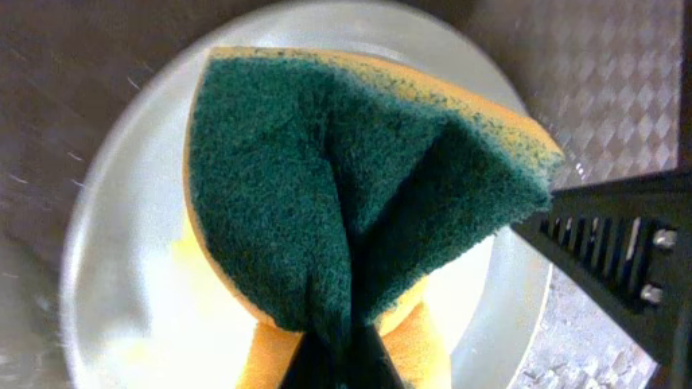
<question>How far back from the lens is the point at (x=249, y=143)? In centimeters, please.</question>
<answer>Maybe 8.6 cm.</answer>
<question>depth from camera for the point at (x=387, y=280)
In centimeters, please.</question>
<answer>Around 8.7 cm.</answer>
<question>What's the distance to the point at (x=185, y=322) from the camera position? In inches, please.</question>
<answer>Approximately 6.0 in.</answer>
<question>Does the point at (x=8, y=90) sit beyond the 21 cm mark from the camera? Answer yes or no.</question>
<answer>No.</answer>
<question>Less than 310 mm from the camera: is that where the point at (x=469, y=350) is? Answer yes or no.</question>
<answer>Yes.</answer>
